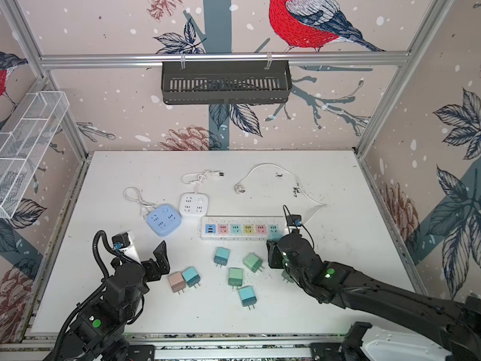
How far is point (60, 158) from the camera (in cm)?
113.3
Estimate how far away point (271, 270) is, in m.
0.903
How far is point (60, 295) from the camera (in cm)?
86.7
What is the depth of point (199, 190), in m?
1.094
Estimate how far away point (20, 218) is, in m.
0.884
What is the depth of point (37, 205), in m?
0.972
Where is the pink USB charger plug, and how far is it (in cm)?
(177, 282), 86.4 cm
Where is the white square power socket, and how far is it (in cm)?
(191, 203), 103.9 cm
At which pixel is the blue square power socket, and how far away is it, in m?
(165, 219), 1.001 m
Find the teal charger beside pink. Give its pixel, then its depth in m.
(191, 276), 0.871 m
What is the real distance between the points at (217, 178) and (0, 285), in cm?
75.1
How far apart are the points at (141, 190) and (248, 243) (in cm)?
44.9
